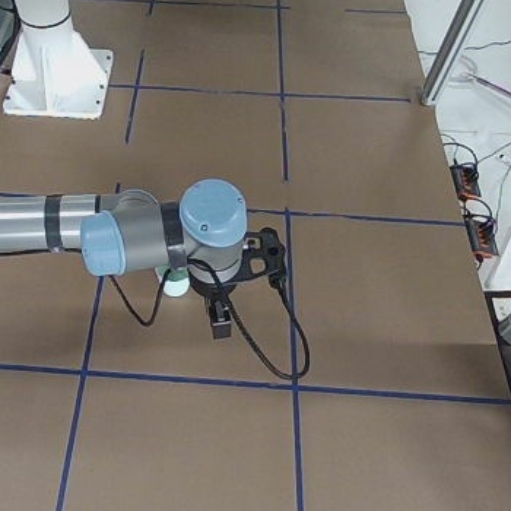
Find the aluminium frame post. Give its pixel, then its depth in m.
(478, 5), 1.183 m
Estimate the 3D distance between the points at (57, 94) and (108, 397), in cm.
81.0
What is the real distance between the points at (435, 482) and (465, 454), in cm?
7.6
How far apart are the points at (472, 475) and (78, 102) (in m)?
1.190
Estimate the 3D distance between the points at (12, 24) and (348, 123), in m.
0.887
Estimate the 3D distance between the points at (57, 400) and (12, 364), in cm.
11.8
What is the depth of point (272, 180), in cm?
129.8
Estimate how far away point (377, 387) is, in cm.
100.7
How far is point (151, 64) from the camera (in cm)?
153.4
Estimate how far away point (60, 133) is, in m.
1.384
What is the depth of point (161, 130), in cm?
139.1
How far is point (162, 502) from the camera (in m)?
0.897
